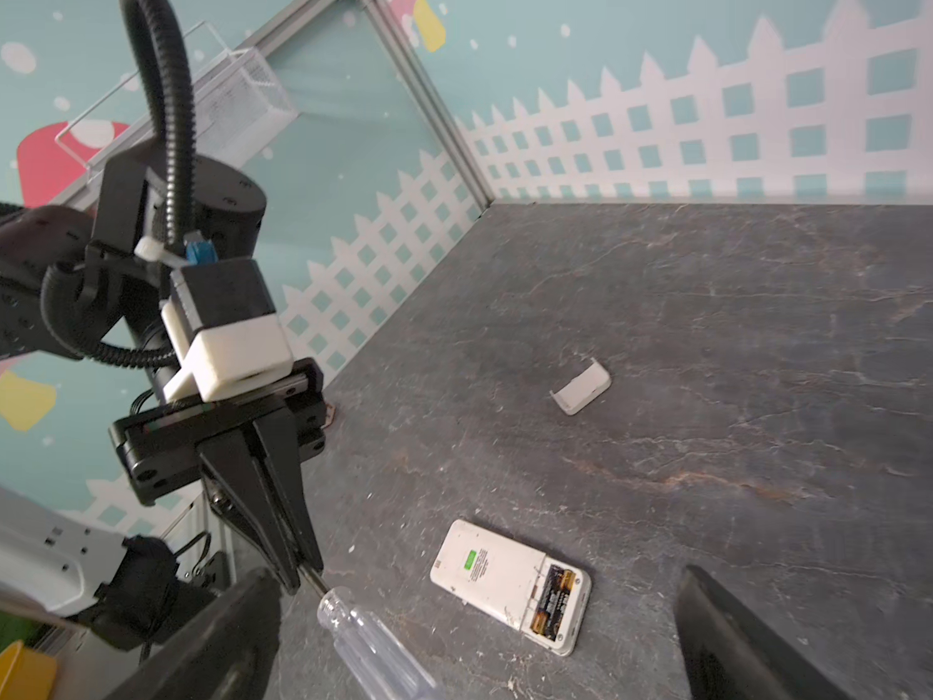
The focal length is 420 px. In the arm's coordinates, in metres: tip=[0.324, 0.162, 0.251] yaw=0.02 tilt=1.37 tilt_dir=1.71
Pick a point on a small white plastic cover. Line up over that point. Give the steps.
Small white plastic cover: at (588, 385)
Going straight down, the gripper lands: below the image
Error right in the image ≈ 0.003 m
Error up in the image ≈ 0.268 m
Image right, in the arm's axes = (cos(yaw), sin(yaw)) = (cos(0.02), sin(0.02)) = (1.000, 0.020)
Image up, in the arm's axes = (-sin(yaw), cos(yaw)) = (-0.020, 1.000)
Move = error right · image right + error up · image up = 0.003 · (1.000, 0.020) + 0.268 · (-0.020, 1.000) = (-0.002, 0.268) m
Target = tip + move = (0.324, 0.162) + (-0.002, 0.268) = (0.322, 0.430) m
Distance to move = √((-0.002)² + 0.268²) = 0.268 m
Lined up before the move (within 0.02 m)? 0.268 ≥ 0.02, so no
